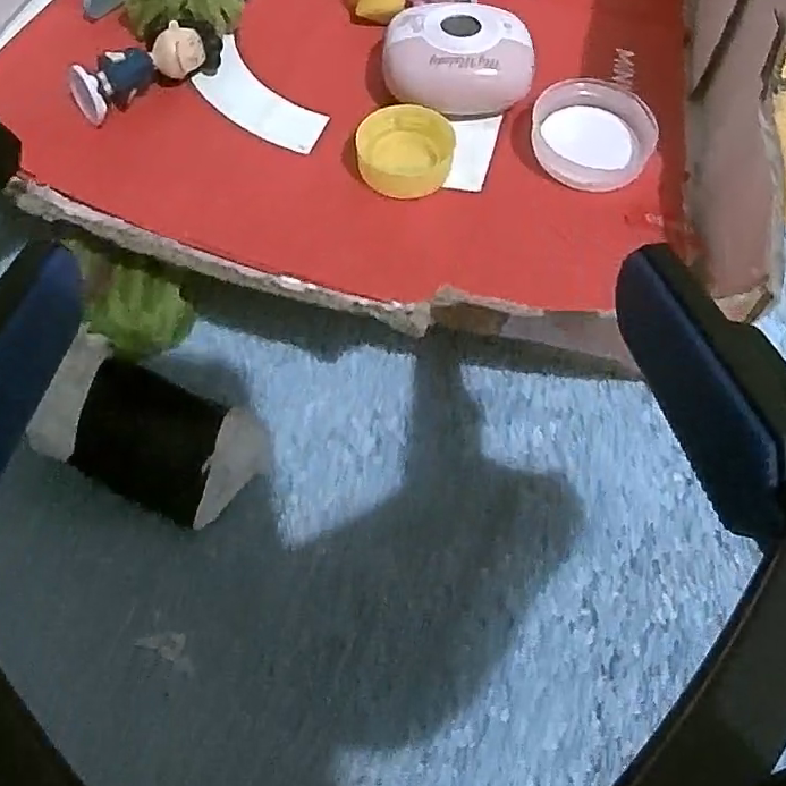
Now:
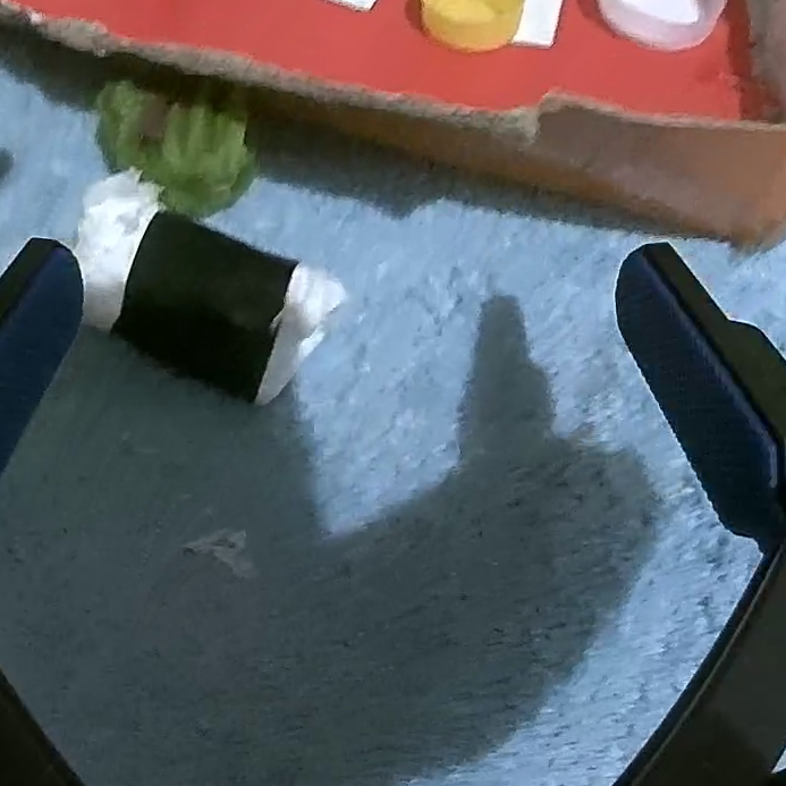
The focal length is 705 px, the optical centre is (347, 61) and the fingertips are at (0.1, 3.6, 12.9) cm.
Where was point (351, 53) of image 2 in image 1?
[286, 203]
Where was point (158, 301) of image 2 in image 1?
[107, 434]
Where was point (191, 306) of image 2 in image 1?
[135, 443]
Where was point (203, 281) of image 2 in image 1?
[145, 422]
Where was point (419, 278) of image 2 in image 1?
[343, 420]
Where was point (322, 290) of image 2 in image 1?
[248, 438]
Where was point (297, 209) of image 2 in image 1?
[233, 352]
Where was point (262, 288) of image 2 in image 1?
[194, 436]
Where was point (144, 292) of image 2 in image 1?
[95, 428]
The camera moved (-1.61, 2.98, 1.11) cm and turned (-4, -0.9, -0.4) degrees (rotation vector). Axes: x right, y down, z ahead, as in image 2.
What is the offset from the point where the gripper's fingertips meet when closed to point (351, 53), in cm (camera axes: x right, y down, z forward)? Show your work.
In image 1: (286, 203)
Lens distortion: small
Corrected for the turn = (286, 203) rotated by (4, 0.9, 0.4) degrees = (297, 152)
Disparity in y = 152 - 53 = 99 px
Pixels from centre = 152 - 61 = 91 px
Depth = (focal length * move down - pixels from centre * move ahead) / disparity = (705 * 2.98 - 91 * 1.11) / 99 = (2100.9 - 101.01) / 99 = 1999.89 / 99 = 20.2 cm
Right of the camera = (x - centre x) * depth / focal length = (351 - 347) * 20.2 / 705 = 0.1 cm
Down from the camera = (y - centre y) * depth / focal length = (53 - 61) * 20.2 / 705 = -0.2 cm
From the fingertips = (right, down, depth) - fingertips = (0.1, -0.2, 20.2) - (0.1, 3.6, 12.9) = (0.0, -3.8, 7.3) cm
Between the fingers? no
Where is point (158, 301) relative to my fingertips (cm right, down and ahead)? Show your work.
In image 1: (107, 434)
Lens distortion: too large to triangulate
Estimated depth ≈ 13.6 cm
Right of the camera ≈ -3.9 cm
Down from the camera ≈ 5.0 cm
From the fingertips = (right, down, depth) - fingertips = (-3.9, 5.0, 13.6) - (0.1, 3.6, 12.9) = (-4.0, 1.4, 0.7) cm
Between the fingers? maybe
